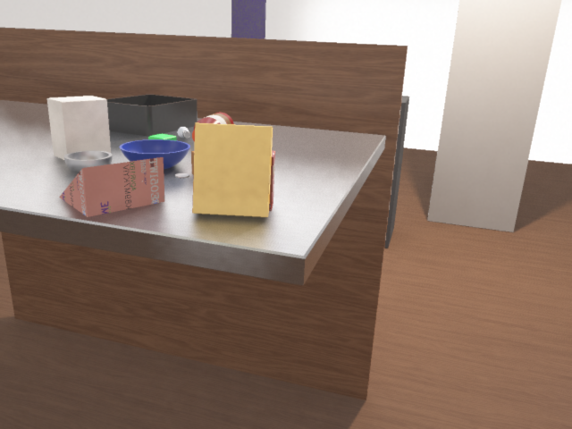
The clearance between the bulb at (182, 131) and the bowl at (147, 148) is 0.143 m.
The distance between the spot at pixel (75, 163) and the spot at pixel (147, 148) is 0.115 m.
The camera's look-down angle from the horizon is 20 degrees.
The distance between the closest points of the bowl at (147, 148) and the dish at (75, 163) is 0.014 m.
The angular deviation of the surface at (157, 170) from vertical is 0 degrees.
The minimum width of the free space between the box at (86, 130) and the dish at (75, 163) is 0.020 m.
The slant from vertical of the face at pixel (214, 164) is 14 degrees.
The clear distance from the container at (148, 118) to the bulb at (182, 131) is 0.045 m.
